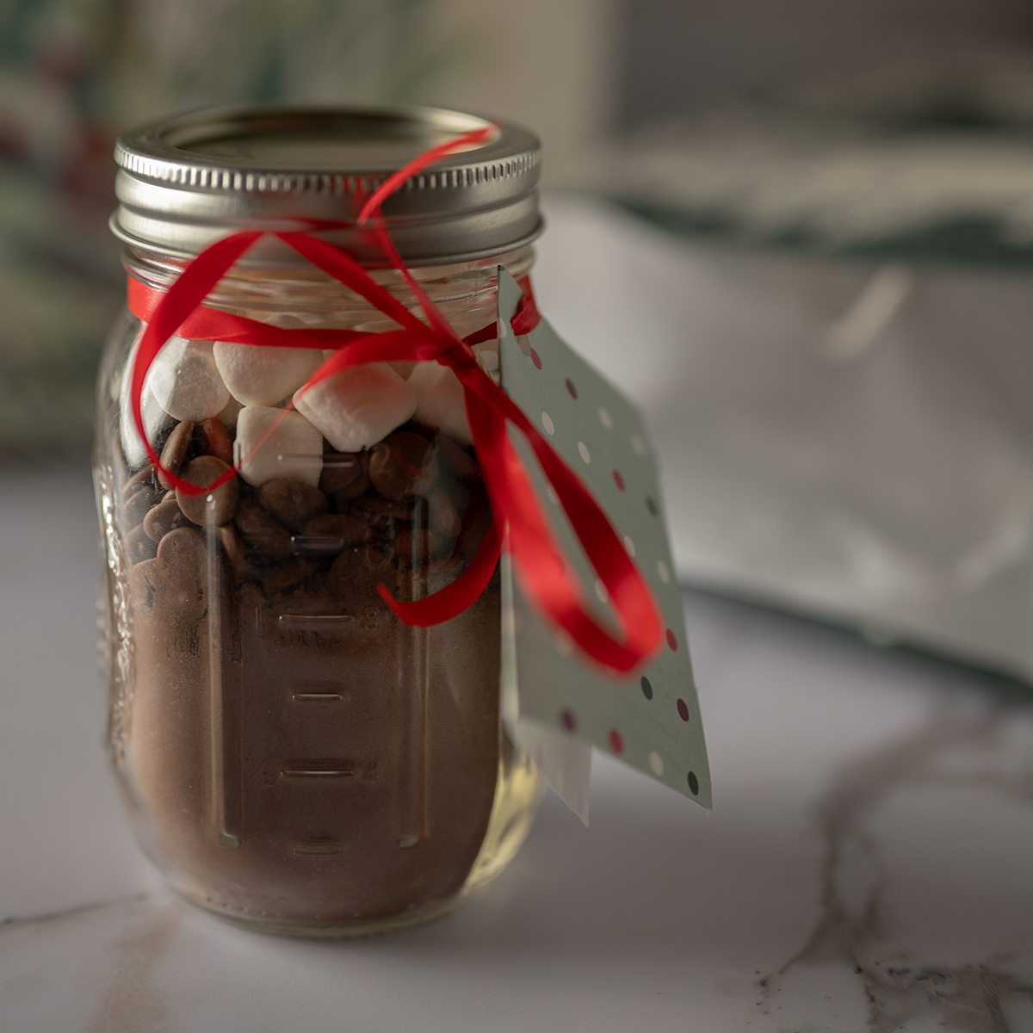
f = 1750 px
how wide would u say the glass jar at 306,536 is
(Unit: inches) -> Around 2.6 in, I'd say.
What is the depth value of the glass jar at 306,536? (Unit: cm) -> Close to 28.9 cm.
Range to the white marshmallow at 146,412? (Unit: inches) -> The camera is 11.9 in from the white marshmallow at 146,412.
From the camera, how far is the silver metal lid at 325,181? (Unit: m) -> Approximately 0.276 m.
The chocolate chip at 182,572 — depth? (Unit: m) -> I'd estimate 0.298 m.
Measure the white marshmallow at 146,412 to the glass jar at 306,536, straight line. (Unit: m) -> Close to 0.038 m.
